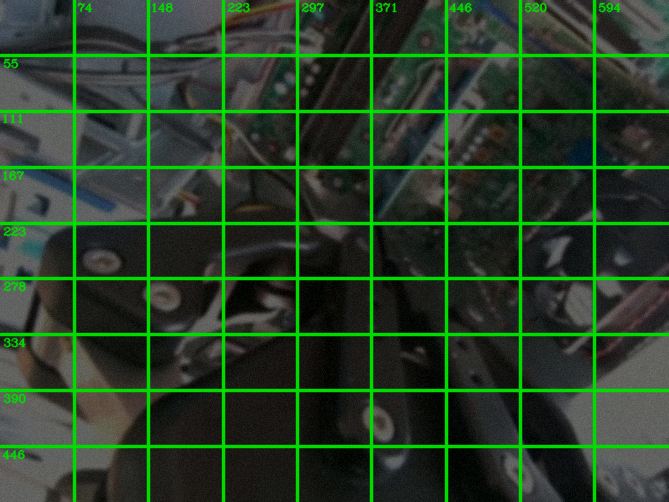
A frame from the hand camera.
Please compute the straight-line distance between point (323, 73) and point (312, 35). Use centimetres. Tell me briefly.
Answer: 3.2 centimeters or so.
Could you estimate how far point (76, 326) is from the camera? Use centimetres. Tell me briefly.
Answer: Around 7.2 centimeters.
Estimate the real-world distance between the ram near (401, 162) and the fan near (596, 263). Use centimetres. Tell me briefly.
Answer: ~15.5 centimeters
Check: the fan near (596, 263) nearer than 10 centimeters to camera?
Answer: No.
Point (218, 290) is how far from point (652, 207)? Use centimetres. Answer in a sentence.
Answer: The distance is about 24.1 centimeters.
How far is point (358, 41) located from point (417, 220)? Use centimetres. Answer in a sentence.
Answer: I get 14.6 centimeters.
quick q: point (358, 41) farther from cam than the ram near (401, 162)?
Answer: Yes.
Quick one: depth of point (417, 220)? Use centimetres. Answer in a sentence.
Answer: The depth is 34.7 centimeters.
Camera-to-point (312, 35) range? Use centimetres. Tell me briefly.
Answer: About 25.8 centimeters from the camera.
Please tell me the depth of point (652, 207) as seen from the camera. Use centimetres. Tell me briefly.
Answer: Somewhere near 22.4 centimeters.
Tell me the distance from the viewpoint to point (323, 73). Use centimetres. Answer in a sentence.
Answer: The camera is 28.6 centimeters from point (323, 73).
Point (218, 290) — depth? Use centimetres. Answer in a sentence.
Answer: Its depth is about 9.7 centimeters.
